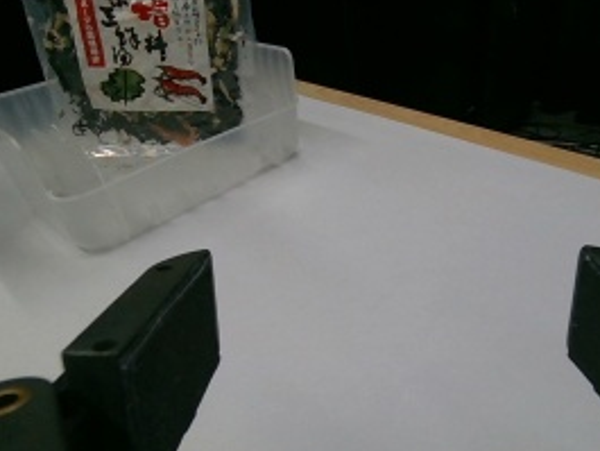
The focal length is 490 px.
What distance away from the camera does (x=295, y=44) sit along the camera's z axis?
1577 mm

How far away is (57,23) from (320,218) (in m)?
0.247

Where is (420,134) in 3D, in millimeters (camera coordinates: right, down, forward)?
(119, -89, 476)

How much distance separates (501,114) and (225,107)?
5.170 feet

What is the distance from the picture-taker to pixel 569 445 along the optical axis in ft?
0.644

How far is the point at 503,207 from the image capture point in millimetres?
354

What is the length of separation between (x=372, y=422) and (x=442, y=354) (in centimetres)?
5.5

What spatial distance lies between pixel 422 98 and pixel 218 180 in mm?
1469

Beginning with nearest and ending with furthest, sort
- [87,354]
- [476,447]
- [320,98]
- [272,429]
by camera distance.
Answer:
[87,354]
[476,447]
[272,429]
[320,98]

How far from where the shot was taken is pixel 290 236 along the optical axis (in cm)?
36.1

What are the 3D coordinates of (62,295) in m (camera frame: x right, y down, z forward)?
(-0.155, 0.047, 0.339)

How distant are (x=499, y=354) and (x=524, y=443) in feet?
0.165

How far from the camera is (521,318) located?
0.854ft

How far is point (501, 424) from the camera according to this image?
21.1 cm

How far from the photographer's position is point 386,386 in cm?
23.9

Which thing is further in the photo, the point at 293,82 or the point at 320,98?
the point at 320,98

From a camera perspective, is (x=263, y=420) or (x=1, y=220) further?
(x=1, y=220)

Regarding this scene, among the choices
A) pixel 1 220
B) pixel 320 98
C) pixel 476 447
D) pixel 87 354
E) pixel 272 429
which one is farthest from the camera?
pixel 320 98

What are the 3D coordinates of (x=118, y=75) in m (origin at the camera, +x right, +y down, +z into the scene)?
(-0.144, -0.120, 0.416)

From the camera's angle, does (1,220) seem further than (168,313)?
Yes

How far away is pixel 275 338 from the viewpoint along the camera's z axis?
27.8 cm

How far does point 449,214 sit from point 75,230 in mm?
268

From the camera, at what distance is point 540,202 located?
1.150 ft
